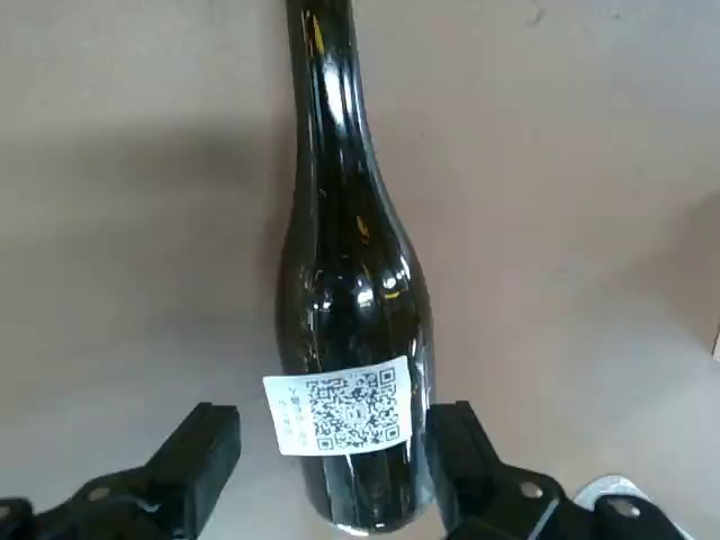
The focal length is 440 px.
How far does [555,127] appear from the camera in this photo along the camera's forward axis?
28.5 cm

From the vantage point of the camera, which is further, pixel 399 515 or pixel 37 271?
pixel 399 515

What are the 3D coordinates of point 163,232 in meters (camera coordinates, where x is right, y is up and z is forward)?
(-0.105, 0.022, 0.228)

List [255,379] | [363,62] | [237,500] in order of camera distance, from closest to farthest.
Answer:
[363,62] < [255,379] < [237,500]

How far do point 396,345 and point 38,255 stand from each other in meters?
0.182

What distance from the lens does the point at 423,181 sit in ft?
0.877

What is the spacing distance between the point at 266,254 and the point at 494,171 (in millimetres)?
155

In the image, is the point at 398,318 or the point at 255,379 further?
the point at 255,379

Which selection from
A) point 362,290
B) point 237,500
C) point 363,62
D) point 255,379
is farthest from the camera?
point 237,500

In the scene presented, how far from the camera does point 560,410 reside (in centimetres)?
40.0

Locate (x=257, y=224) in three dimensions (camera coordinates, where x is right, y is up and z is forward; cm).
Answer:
(-5.9, 2.8, 24.3)

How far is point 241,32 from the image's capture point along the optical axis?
0.206 m

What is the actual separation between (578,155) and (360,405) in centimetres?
22.8

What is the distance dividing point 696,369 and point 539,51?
1.273ft

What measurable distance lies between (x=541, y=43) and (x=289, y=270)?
20.4 centimetres

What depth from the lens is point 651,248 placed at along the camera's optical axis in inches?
14.15

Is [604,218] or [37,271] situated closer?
[37,271]

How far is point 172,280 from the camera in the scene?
0.784ft

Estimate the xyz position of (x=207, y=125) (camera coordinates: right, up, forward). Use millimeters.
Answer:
(-78, 75, 217)

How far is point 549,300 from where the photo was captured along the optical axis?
0.342 m

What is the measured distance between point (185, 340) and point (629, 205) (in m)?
0.332

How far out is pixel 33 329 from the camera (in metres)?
0.225

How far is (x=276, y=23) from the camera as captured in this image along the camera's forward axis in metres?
0.209
